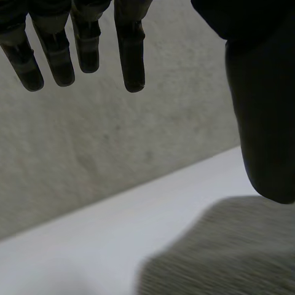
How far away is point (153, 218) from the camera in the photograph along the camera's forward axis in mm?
436

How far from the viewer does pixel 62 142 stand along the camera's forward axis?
553mm

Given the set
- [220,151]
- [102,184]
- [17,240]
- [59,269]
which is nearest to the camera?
[59,269]

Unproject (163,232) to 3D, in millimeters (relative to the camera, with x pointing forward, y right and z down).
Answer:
(382, 24, 135)

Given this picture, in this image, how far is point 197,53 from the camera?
0.80 metres

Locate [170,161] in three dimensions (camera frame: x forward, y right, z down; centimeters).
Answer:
(72.7, 6.8, 4.1)

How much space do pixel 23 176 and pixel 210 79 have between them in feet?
2.14

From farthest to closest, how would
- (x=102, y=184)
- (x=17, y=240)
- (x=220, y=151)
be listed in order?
1. (x=220, y=151)
2. (x=102, y=184)
3. (x=17, y=240)

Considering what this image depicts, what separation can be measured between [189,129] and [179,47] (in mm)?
259

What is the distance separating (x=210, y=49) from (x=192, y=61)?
0.318 feet

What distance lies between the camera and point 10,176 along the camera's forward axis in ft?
1.61

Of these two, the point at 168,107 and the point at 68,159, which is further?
the point at 168,107

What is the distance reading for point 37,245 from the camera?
17.04 inches

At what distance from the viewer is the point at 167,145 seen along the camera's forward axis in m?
0.72

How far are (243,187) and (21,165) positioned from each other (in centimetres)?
46.2

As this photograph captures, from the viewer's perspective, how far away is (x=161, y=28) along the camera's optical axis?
72.3 cm

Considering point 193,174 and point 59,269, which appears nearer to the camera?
point 59,269

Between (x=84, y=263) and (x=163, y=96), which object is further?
(x=163, y=96)

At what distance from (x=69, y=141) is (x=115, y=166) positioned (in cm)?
13.6

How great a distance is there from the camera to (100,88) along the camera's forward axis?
609mm

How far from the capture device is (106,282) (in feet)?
0.98

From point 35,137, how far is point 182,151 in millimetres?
425

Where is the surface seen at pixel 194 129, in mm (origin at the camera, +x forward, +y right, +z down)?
(783, 148, -56)
